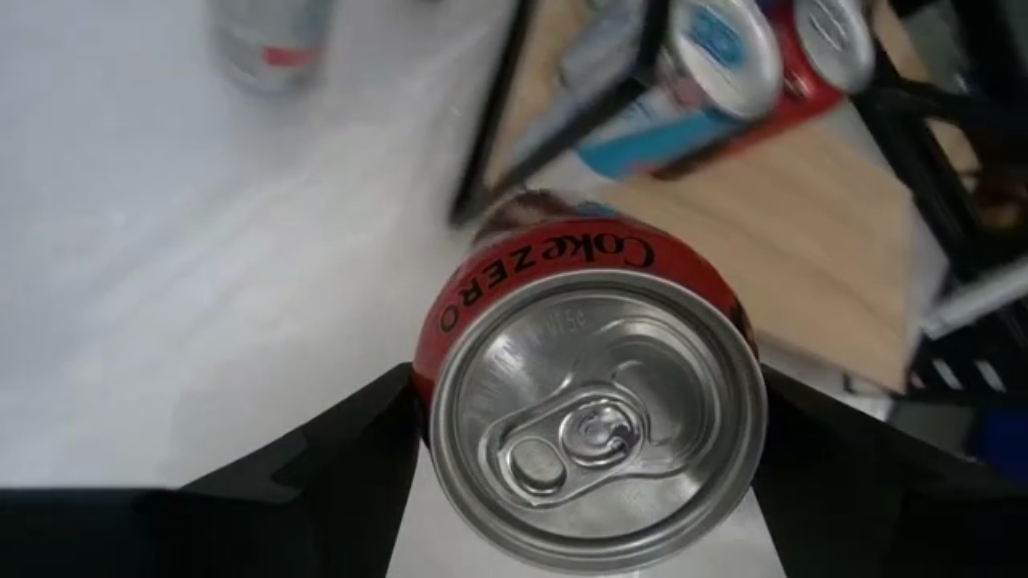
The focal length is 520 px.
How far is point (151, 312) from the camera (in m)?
0.244
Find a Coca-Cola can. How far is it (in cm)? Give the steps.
Location: (590, 382)
Edge pixels: (424, 323), (756, 466)
Size in the image = √((756 - 424)² + (466 - 323)²) = 361 px
Real size ≈ 6.0 cm
Distance = focal length × real size / size in the image = 520 × 6.0 / 361 = 8.6 cm
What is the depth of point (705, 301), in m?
0.081
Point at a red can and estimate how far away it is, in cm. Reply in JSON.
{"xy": [823, 31], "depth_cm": 22.8}
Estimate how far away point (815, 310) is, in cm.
39.4
